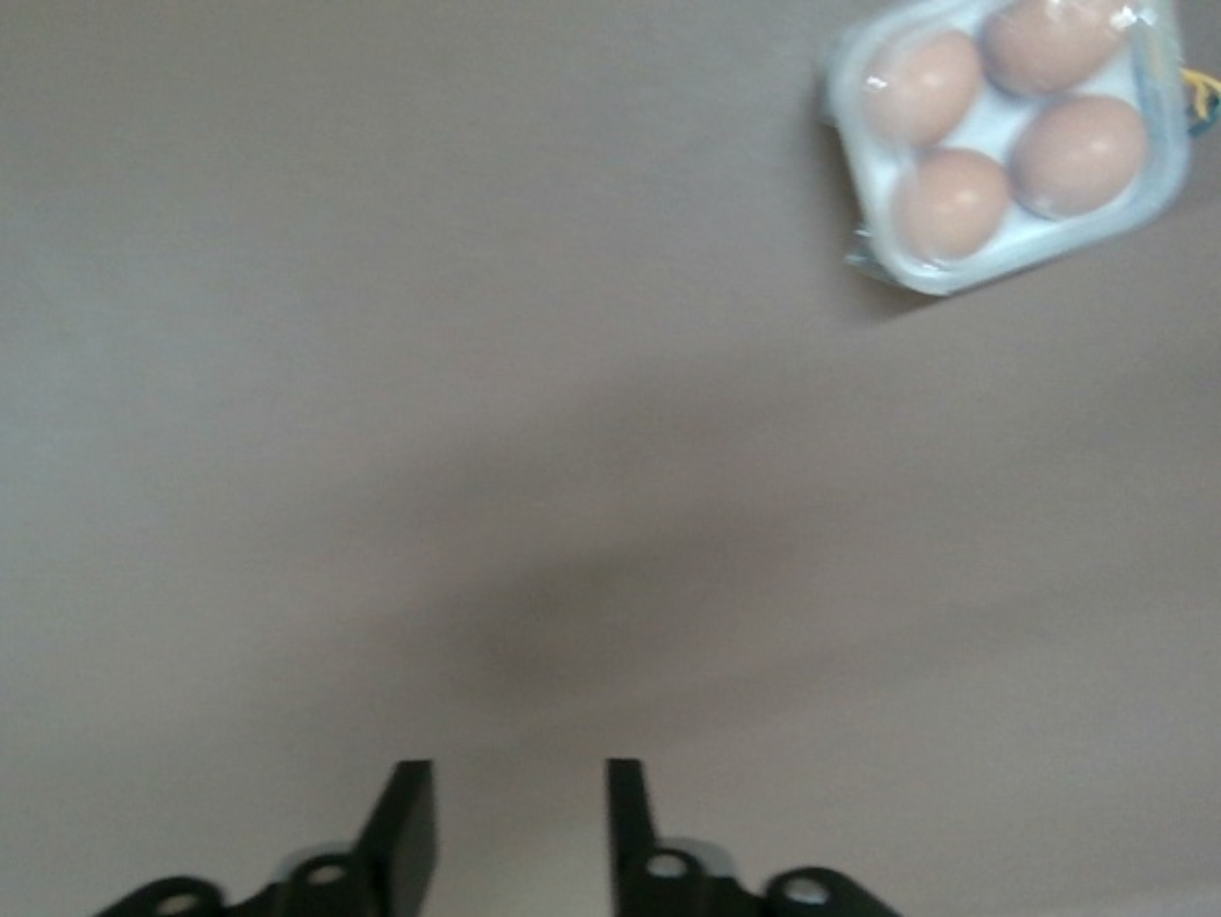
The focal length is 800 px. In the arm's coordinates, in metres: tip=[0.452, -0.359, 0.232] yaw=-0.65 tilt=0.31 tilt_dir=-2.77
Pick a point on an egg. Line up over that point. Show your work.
Egg: pixel (1082, 153)
Where the gripper would land: (627, 462)
Gap right in the picture ≈ 0.163 m
Gap up in the picture ≈ 0.131 m
Picture right, in the arm's axes = (cos(yaw), sin(yaw)) = (cos(-0.65), sin(-0.65)) = (0.796, -0.605)
Picture up, in the arm's axes = (-sin(yaw), cos(yaw)) = (0.605, 0.796)
Move = gap right × picture right + gap up × picture up = 0.163 × (0.796, -0.605) + 0.131 × (0.605, 0.796) = (0.209, 0.006) m
New position = tip + move = (0.452, -0.359) + (0.209, 0.006) = (0.661, -0.353) m
Length of the move = √(0.209² + 0.006²) = 0.209 m
Lined up already (within 0.02 m)? 0.209 ≥ 0.02, so no
